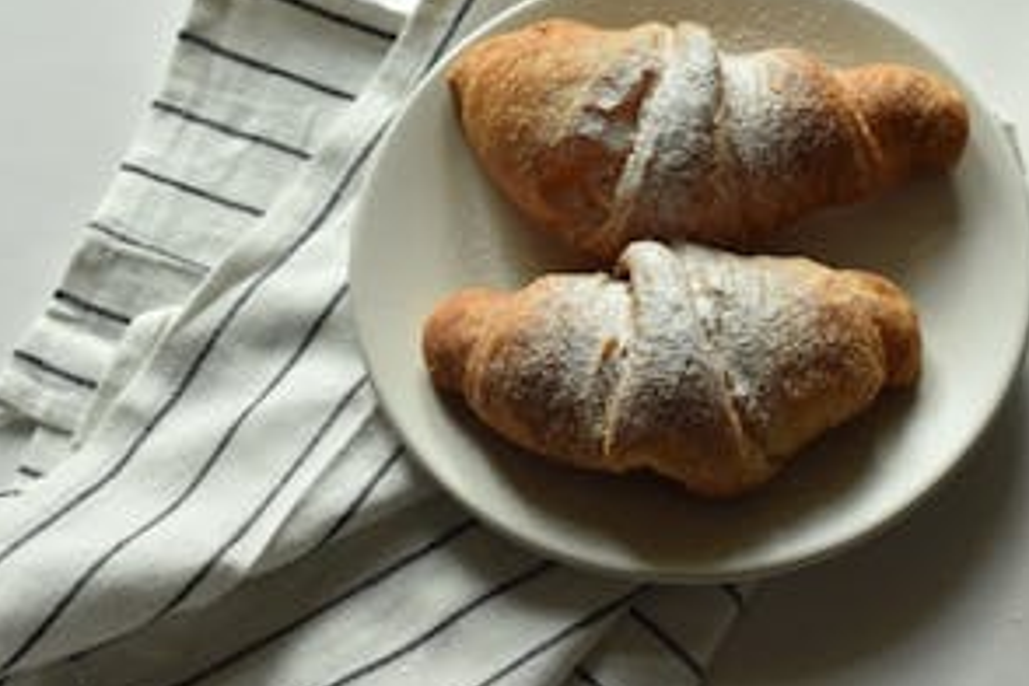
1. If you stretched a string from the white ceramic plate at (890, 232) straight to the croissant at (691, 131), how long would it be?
Approximately 7.8 cm.
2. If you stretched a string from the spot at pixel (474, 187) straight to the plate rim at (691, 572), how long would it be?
Approximately 14.2 cm.
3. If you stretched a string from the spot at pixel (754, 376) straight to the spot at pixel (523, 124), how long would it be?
Approximately 10.5 cm.
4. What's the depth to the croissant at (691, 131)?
Approximately 79.4 cm.
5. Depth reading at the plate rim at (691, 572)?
Approximately 78.3 cm.
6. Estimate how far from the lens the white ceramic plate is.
Approximately 83.5 cm.
